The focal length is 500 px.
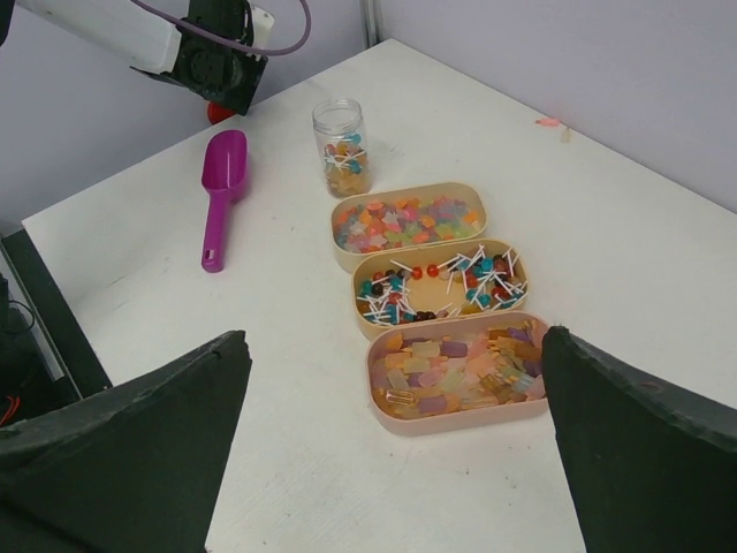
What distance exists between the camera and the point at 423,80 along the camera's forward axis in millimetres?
862

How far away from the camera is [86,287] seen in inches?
25.20

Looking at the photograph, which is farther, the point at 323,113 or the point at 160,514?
the point at 323,113

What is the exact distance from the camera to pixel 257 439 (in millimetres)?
491

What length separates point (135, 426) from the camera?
3.41 inches

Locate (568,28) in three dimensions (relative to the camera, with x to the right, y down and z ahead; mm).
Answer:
(272, -337, 658)

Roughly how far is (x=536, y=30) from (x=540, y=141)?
155mm

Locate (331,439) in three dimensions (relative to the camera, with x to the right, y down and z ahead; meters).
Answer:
(-0.036, 0.158, 0.483)

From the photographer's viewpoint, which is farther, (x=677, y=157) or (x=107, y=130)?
(x=107, y=130)

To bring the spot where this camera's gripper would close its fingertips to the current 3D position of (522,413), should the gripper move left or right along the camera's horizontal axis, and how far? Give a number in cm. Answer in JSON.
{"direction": "right", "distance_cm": 13.7}

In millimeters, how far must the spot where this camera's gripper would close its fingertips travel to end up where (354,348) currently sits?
399

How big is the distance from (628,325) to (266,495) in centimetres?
40.9

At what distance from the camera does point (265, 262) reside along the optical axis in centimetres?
63.4

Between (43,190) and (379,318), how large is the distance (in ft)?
1.936

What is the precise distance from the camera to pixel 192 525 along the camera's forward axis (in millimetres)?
110

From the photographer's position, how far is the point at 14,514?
0.060 m

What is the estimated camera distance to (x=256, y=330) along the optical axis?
57.3 centimetres

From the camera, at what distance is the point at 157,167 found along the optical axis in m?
0.776

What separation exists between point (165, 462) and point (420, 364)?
420 mm

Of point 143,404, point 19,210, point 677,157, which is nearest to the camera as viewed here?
point 143,404

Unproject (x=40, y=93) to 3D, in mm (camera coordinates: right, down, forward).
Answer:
(-449, -251, 708)

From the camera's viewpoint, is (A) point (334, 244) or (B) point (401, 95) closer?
(A) point (334, 244)

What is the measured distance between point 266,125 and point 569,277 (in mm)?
532

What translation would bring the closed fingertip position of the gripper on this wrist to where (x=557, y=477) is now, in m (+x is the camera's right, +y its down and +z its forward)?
(0.163, 0.162, 0.287)

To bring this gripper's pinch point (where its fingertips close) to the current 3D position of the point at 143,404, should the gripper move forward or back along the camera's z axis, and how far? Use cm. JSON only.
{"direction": "back", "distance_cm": 5.8}

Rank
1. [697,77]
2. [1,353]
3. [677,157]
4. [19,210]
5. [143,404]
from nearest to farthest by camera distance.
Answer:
1. [143,404]
2. [1,353]
3. [697,77]
4. [677,157]
5. [19,210]

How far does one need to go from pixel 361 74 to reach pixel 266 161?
26.9cm
